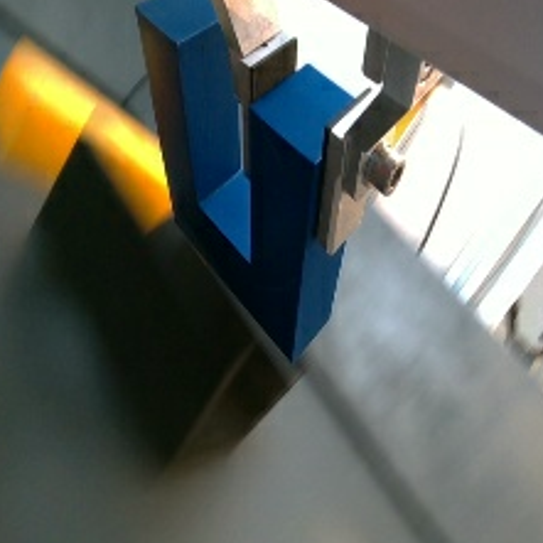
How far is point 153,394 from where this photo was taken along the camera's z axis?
0.15 m

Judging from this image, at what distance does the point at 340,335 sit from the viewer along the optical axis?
1.263 feet

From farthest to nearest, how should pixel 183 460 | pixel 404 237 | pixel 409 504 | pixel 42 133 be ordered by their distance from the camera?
1. pixel 404 237
2. pixel 409 504
3. pixel 42 133
4. pixel 183 460

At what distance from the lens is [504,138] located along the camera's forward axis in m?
0.51

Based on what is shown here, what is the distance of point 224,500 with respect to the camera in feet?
0.54

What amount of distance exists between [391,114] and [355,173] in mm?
15

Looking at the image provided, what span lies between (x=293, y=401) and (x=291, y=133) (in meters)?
0.20

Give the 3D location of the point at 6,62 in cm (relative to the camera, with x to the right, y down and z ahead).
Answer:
(-21.6, -12.7, 31.1)

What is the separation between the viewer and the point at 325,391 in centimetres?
35.6

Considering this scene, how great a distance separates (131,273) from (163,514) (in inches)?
2.82

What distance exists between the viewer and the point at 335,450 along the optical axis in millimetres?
291

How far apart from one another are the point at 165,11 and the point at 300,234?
0.09 metres

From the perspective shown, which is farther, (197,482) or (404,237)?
(404,237)

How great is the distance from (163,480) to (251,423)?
2.40 inches

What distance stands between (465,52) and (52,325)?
0.16 m

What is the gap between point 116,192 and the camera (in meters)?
0.17

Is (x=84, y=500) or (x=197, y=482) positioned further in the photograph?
(x=197, y=482)

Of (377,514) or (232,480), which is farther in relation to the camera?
(377,514)

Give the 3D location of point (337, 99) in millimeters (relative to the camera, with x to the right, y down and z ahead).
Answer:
(23, -44, 131)

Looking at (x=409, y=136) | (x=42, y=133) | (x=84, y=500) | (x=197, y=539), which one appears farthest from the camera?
(x=409, y=136)

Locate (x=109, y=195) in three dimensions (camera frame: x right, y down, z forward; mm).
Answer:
(-72, -25, 172)

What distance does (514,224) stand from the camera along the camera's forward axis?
1.542ft

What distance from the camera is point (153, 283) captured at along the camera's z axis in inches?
6.12
